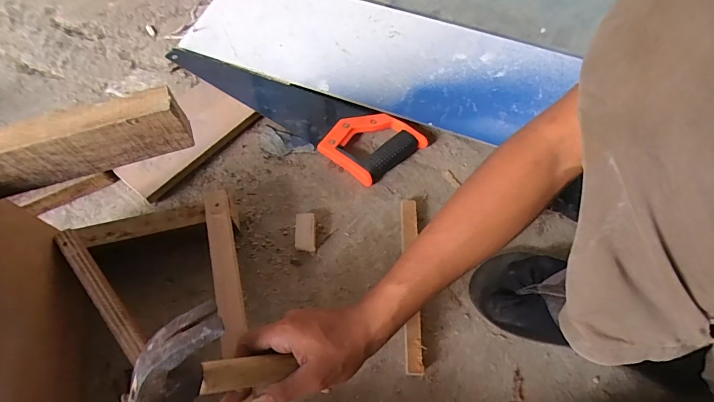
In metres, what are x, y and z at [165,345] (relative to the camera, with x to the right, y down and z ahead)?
(-0.144, 0.109, 0.286)

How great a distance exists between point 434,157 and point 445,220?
0.817ft

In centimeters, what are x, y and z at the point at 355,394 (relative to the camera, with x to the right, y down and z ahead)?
(-0.2, 22.3, 43.8)

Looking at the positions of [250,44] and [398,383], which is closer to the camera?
[398,383]

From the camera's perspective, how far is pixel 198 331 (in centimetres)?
28.7

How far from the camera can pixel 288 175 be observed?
1.867 ft

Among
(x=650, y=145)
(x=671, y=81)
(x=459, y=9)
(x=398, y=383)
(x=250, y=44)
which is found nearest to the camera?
(x=671, y=81)

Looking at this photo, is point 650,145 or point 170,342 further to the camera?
point 170,342

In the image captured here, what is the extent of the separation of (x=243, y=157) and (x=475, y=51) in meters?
0.435

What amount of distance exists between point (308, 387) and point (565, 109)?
1.098ft

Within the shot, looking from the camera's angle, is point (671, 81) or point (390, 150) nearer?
point (671, 81)

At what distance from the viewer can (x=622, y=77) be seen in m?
0.163

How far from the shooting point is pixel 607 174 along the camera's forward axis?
8.10 inches

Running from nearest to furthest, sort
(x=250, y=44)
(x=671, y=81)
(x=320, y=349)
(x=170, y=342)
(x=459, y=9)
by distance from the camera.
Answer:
(x=671, y=81), (x=170, y=342), (x=320, y=349), (x=250, y=44), (x=459, y=9)

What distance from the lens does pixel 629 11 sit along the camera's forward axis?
159mm

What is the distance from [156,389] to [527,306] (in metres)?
0.389

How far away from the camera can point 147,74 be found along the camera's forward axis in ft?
2.107

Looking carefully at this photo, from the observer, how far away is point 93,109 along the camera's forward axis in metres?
0.313

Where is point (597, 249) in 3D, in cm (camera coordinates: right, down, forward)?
(16.0, 3.2, 25.4)

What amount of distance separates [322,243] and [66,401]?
0.324 metres

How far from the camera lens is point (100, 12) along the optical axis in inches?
27.38

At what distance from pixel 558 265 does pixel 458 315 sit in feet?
0.458

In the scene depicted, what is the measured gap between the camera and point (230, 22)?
0.659 meters
